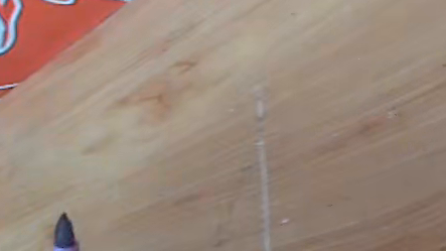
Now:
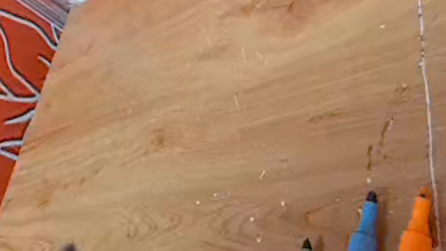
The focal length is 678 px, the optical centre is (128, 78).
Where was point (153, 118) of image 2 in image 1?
[47, 214]
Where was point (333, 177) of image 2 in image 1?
out of view
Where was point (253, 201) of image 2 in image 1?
out of view
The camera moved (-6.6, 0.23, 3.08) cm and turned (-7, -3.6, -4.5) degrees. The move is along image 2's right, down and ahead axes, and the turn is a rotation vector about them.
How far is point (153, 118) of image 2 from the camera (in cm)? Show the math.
Same point in image 1: (47, 214)
Lens distortion: small, but non-square pixels can throw off triangulation
Depth: about 64.0 cm
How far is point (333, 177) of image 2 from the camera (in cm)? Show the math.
Same point in image 1: out of view, so can't triangulate
Depth: about 42.9 cm
